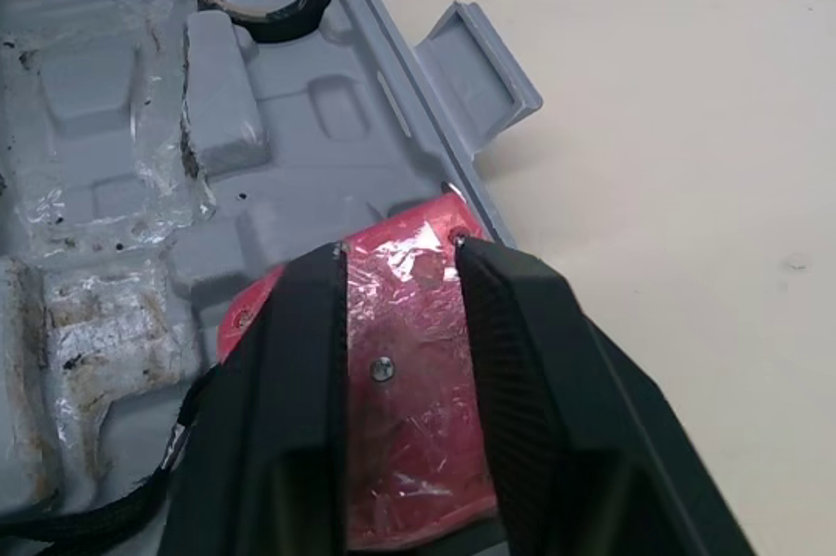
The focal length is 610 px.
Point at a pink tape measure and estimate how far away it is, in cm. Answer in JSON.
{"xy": [387, 437], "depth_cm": 10.4}
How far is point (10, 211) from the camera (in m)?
0.156
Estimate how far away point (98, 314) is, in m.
0.142
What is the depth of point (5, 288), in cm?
13.2
